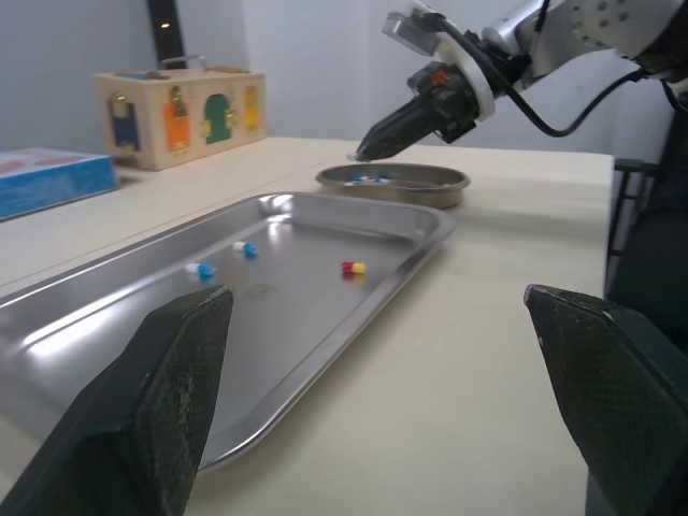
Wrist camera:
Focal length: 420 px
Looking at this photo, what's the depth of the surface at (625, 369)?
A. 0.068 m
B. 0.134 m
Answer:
A
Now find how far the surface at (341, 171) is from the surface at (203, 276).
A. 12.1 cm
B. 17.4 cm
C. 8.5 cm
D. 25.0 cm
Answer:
D
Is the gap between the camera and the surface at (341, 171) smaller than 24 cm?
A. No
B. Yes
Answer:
A
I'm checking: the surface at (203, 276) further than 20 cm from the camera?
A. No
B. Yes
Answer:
B
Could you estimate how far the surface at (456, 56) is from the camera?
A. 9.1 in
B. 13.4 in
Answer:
B
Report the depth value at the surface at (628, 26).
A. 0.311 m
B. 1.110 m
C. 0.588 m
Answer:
A
